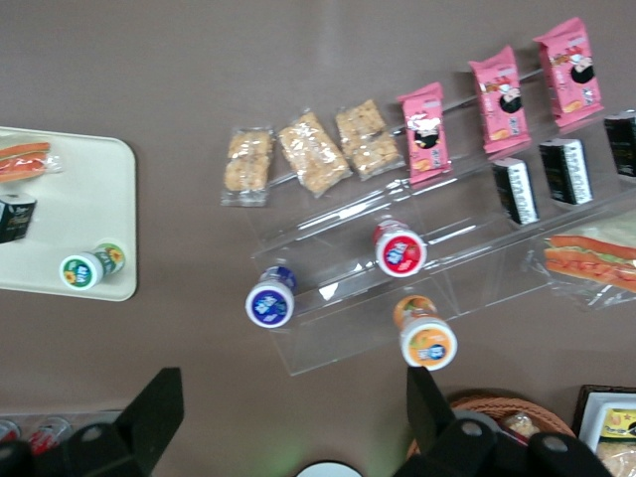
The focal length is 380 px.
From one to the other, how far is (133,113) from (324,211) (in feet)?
1.073

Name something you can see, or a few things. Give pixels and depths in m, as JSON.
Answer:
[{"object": "tray", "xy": [80, 178], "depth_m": 0.605}]

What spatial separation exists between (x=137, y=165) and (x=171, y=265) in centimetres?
16.9

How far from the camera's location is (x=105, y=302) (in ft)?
2.140

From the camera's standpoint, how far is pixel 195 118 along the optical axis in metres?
0.578

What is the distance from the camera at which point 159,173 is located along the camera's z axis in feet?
1.967

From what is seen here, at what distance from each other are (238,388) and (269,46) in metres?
0.565

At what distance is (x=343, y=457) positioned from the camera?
70.5 cm

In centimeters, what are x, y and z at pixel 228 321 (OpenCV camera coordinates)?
(-16.0, 14.0, 65.1)

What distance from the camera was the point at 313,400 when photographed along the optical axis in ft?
2.230

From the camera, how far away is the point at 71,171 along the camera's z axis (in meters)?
0.603

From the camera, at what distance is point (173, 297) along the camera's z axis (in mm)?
645

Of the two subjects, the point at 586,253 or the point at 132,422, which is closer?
the point at 132,422

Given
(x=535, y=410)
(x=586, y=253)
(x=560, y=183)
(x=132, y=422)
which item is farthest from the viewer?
(x=535, y=410)

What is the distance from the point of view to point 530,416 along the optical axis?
626mm

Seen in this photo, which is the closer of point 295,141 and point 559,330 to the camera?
point 295,141

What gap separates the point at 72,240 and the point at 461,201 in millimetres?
633

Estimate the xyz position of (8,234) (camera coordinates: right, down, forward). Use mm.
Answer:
(-488, -8, 589)
